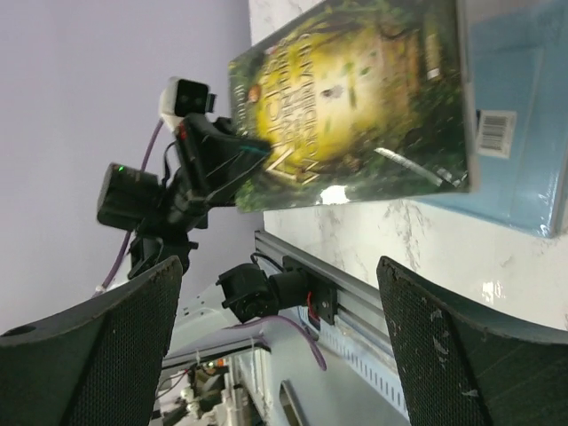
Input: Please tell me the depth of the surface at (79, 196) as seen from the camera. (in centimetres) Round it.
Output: 75 cm
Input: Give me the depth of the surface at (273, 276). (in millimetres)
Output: 592 mm
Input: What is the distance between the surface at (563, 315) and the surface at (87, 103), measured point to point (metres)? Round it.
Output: 0.84 m
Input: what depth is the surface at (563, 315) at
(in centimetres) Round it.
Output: 24 cm
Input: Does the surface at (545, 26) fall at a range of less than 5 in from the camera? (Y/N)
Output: N
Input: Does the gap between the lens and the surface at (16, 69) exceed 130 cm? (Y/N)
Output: N
